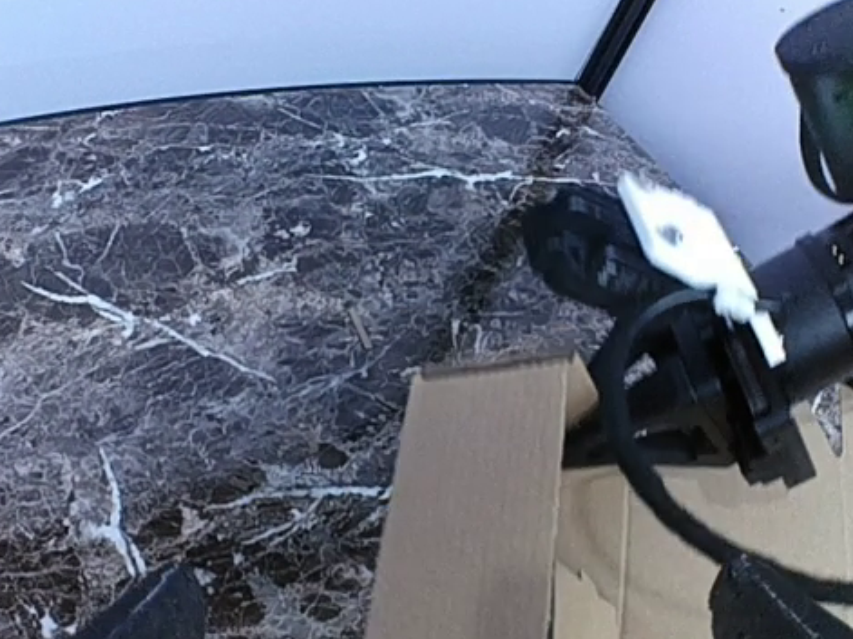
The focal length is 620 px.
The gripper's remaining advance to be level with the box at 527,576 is 5.6 cm.
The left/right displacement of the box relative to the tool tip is 2.0 cm right.
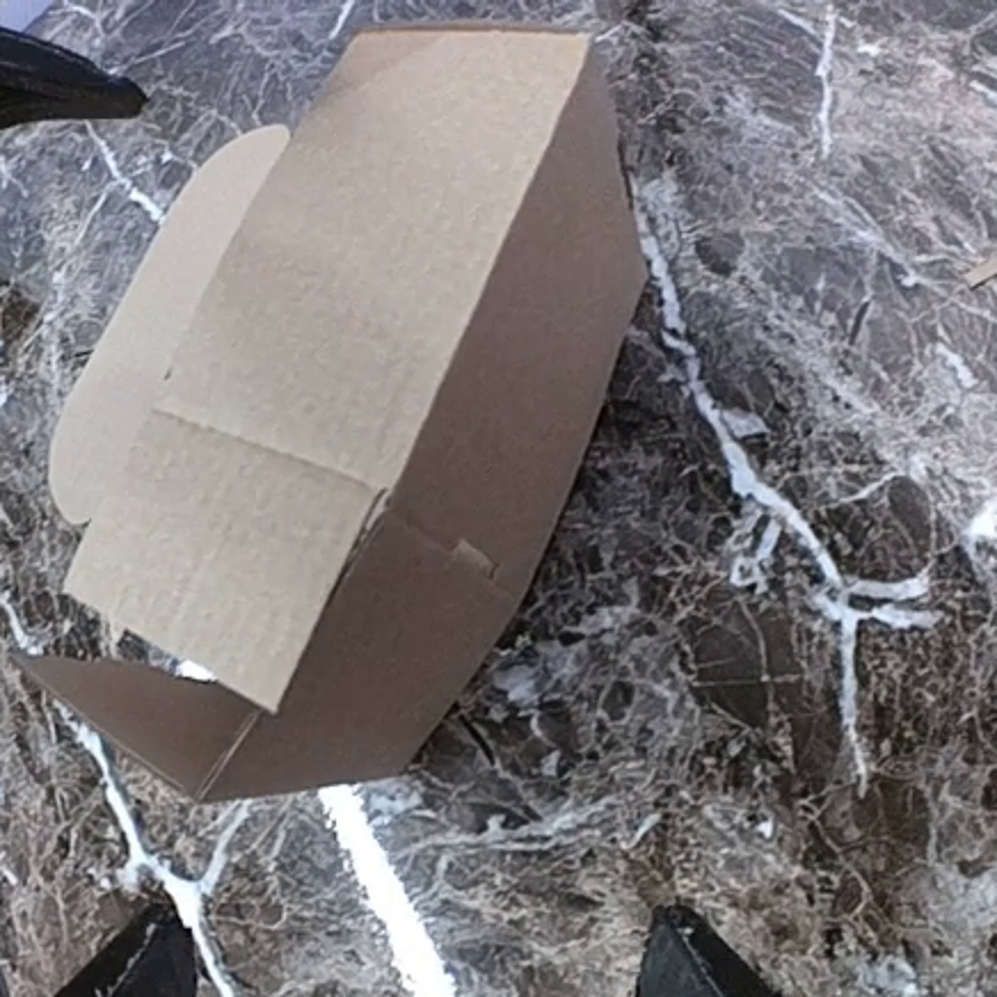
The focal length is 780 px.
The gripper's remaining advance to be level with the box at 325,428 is 6.6 cm.
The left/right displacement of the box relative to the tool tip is 1.6 cm left.
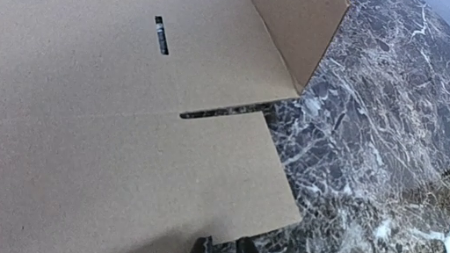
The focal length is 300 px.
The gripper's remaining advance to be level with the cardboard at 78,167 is 2.0 cm.
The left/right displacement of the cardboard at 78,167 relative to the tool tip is 5.6 cm left.
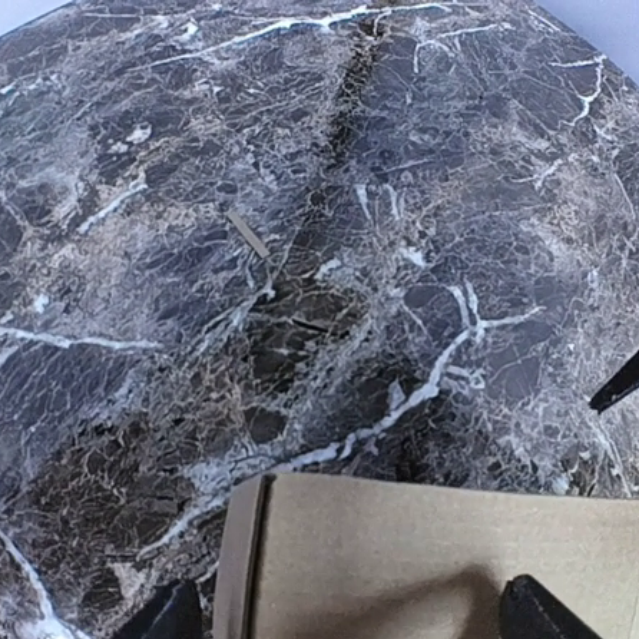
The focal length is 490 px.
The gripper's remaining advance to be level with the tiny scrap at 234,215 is 17.4 cm.
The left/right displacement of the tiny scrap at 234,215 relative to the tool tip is 5.7 cm left.
